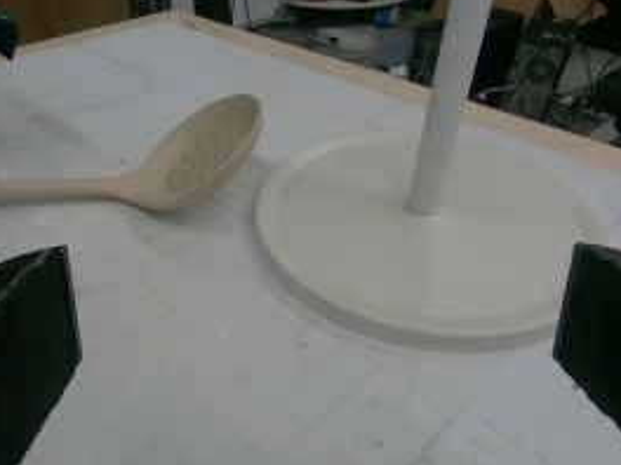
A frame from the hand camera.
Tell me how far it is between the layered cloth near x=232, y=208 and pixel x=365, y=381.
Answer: Not visible.
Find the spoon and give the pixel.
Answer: x=175, y=167
